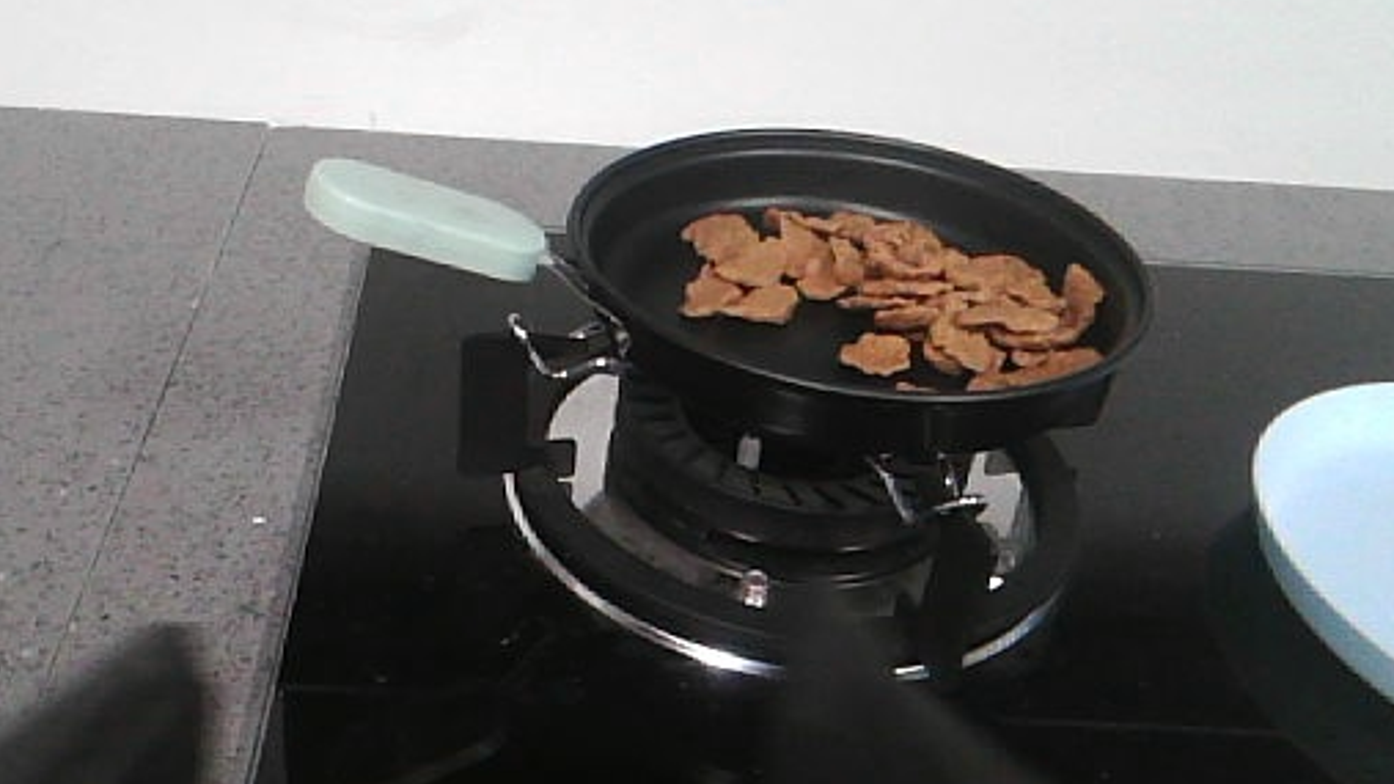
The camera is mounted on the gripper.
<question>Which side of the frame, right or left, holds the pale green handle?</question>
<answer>Left.</answer>
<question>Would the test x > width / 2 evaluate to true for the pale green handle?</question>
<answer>No.</answer>
